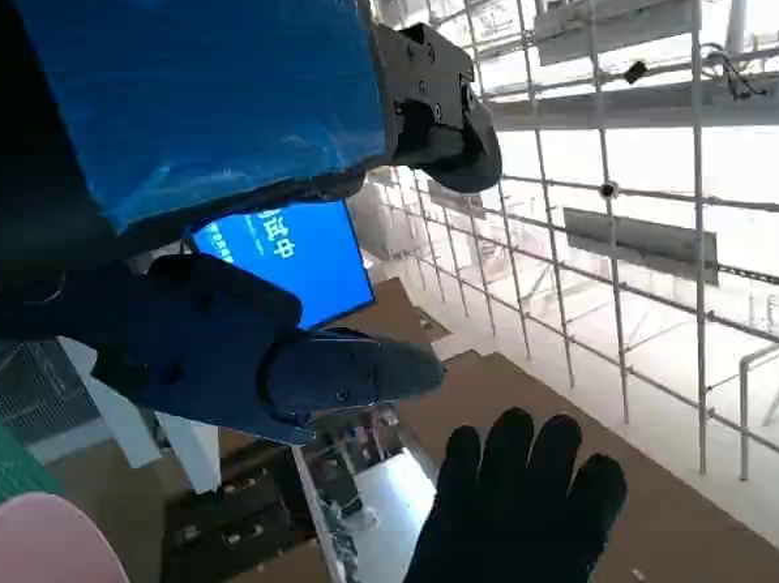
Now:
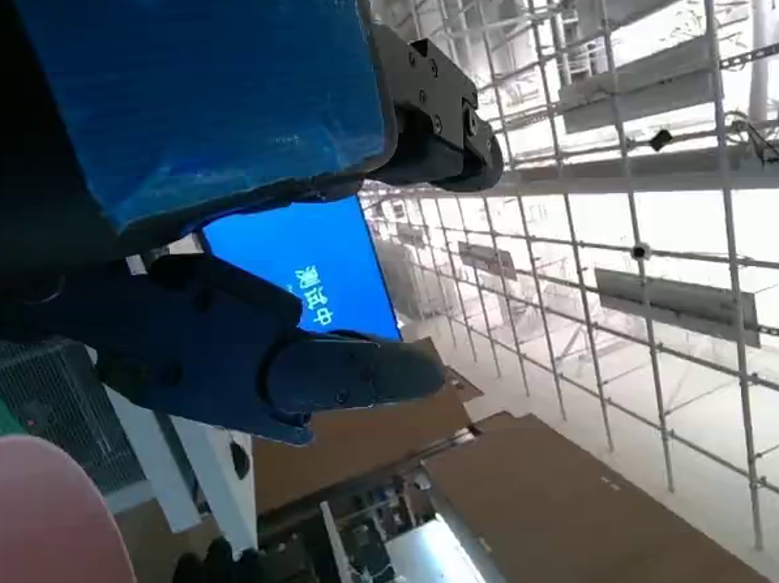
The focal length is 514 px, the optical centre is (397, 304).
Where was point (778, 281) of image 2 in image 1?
[740, 220]
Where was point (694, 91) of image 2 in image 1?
[672, 21]
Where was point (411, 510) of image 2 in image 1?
[380, 445]
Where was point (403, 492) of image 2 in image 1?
[372, 428]
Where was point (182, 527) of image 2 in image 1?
[141, 463]
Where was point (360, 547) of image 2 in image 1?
[329, 480]
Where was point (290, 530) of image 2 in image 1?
[259, 466]
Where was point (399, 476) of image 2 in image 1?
[368, 413]
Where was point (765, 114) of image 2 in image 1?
[741, 46]
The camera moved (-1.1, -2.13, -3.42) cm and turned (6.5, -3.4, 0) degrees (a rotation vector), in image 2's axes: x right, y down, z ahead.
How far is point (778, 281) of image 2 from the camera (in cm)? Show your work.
Same point in image 1: (740, 220)
Lens distortion: small
Corrected for the turn = (740, 220) rotated by (-6.5, 3.4, 0) degrees = (781, 277)
Shift in y = 277 - 281 = -4 px, too small to triangulate
Depth: about 244.0 cm
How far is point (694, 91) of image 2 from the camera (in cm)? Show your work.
Same point in image 1: (672, 21)
Lens distortion: small
Corrected for the turn = (672, 21) rotated by (-6.5, 3.4, 0) degrees = (696, 85)
Shift in y = 85 - 91 = -6 px, too small to triangulate
Depth: about 235.0 cm
